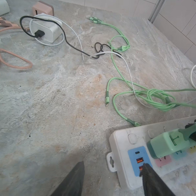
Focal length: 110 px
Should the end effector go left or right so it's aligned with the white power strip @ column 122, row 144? right
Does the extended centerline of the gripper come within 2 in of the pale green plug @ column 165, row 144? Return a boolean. false
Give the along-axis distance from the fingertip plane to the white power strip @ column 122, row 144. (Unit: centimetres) 6.5 cm
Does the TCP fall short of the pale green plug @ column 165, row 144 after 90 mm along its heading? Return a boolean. false
